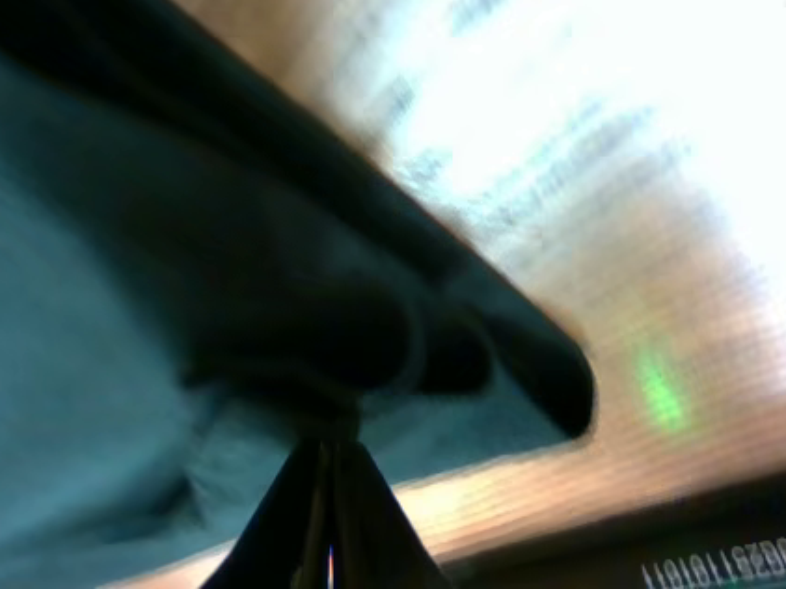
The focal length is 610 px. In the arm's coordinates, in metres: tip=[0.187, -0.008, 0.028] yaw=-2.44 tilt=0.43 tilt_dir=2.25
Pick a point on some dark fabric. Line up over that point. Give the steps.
Dark fabric: pixel (69, 306)
Where the gripper would land: (329, 319)
Offset right in the picture ≈ -0.050 m
Offset up in the picture ≈ 0.001 m
Picture right, in the arm's axes = (cos(yaw), sin(yaw)) = (cos(-2.44), sin(-2.44)) = (-0.764, -0.645)
Picture up, in the arm's axes = (-sin(yaw), cos(yaw)) = (0.645, -0.764)
Move = offset right * picture right + offset up * picture up = -0.050 * (-0.764, -0.645) + 0.001 * (0.645, -0.764) = (0.039, 0.031) m
Goal = tip + move = (0.187, -0.008) + (0.039, 0.031) = (0.226, 0.023) m
Length of the move = sqrt(0.039^2 + 0.031^2) = 0.050 m
Lined up before moving (within 0.02 m)? 0.050 >= 0.02, so no
